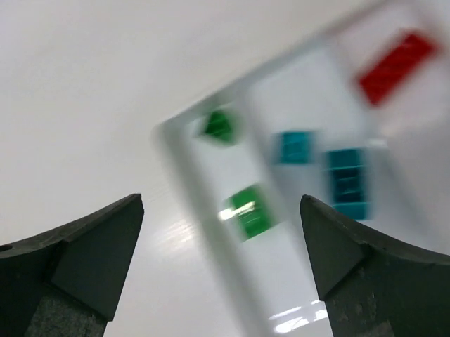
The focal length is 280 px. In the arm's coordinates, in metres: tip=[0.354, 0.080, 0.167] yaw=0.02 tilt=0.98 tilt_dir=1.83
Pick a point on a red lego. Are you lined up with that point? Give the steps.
Red lego: at (378, 82)
Spot straight below the gripper: (273, 194)
Gap right in the picture ≈ 0.098 m
Gap up in the picture ≈ 0.100 m
Picture right, in the arm's axes = (cos(yaw), sin(yaw)) = (cos(0.02), sin(0.02)) = (1.000, 0.020)
Picture up, in the arm's axes = (-sin(yaw), cos(yaw)) = (-0.020, 1.000)
Move = gap right * picture right + gap up * picture up = 0.098 * (1.000, 0.020) + 0.100 * (-0.020, 1.000) = (0.096, 0.102) m
Goal = tip + move = (0.354, 0.080) + (0.096, 0.102) = (0.450, 0.182) m
Length of the move = sqrt(0.096^2 + 0.102^2) = 0.140 m
Lined up (within 0.02 m)? 0.140 >= 0.02, so no
